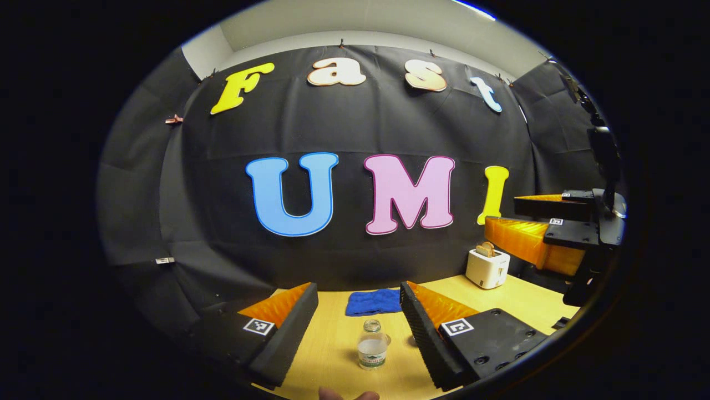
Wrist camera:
camera depth of the folded blue cloth near (373, 302) - 22.9 in
camera depth of the white toaster near (486, 266) - 21.1 in
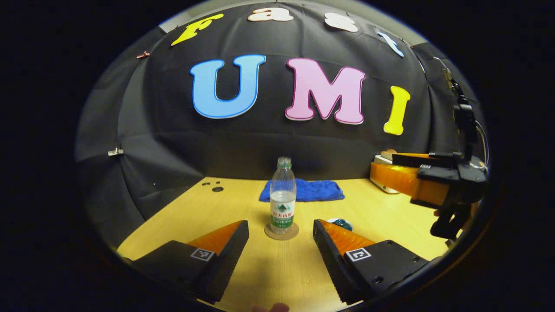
camera depth of pixel (368, 205) - 16.7 in
camera depth of the yellow table near (195, 208) - 16.3 in
